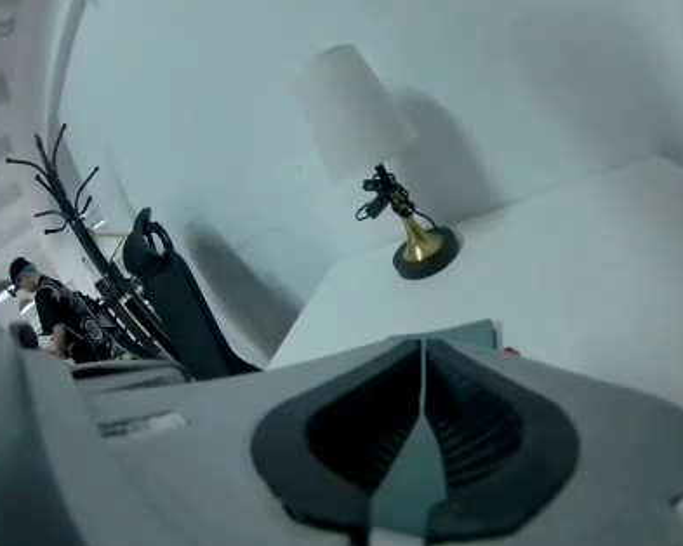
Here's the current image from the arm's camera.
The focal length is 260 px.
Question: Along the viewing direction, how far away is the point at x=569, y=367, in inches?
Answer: About 8 inches

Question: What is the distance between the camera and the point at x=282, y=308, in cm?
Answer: About 104 centimeters

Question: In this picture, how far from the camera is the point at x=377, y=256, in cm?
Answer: About 62 centimeters

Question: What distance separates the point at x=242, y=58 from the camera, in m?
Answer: About 0.50 meters

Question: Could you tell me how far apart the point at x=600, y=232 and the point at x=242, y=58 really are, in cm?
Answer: About 81 centimeters

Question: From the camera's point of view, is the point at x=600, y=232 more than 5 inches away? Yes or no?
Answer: Yes

